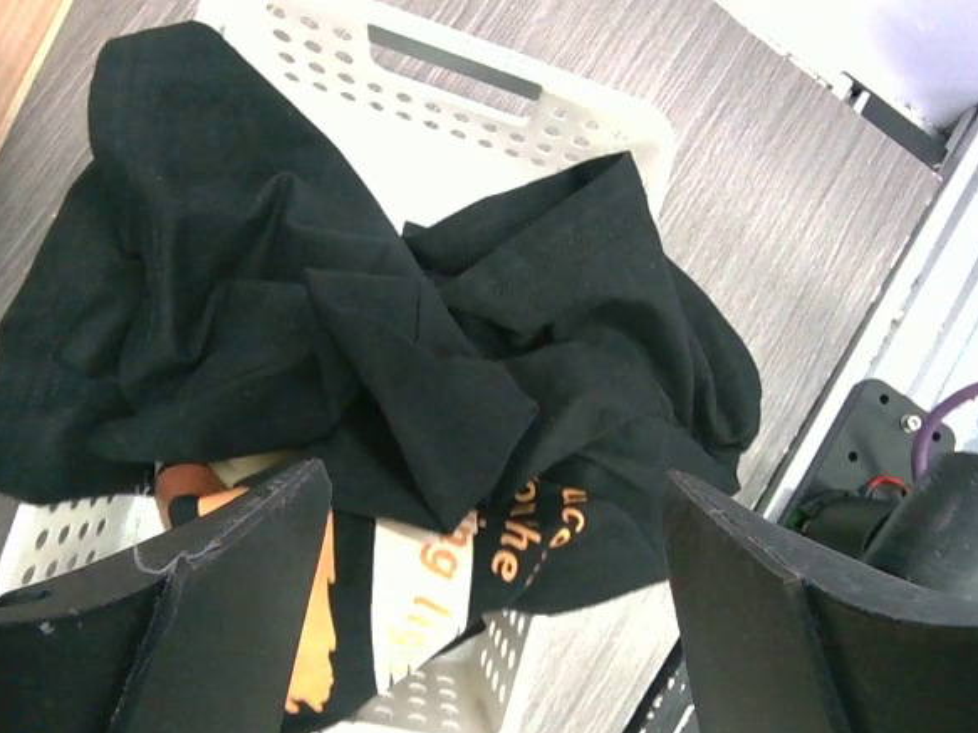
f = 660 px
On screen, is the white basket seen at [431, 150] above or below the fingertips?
In the photo, the white basket seen at [431, 150] is above the fingertips.
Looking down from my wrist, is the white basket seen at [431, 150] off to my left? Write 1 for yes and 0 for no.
1
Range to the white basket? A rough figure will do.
About 35 centimetres from the camera.
